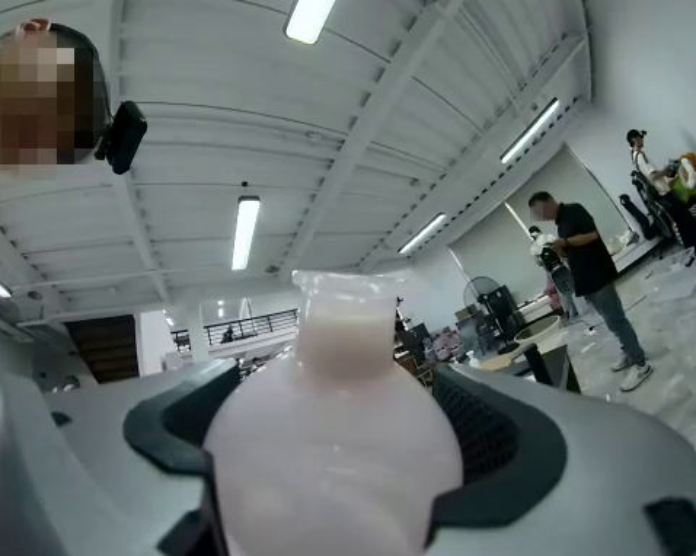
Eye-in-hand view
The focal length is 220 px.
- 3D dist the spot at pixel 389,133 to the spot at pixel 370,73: 2.3 ft.
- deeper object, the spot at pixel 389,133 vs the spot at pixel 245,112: The spot at pixel 389,133.
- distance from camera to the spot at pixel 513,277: 13.6 ft.
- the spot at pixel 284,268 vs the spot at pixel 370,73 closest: The spot at pixel 370,73.
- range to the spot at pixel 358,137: 5.7 ft.
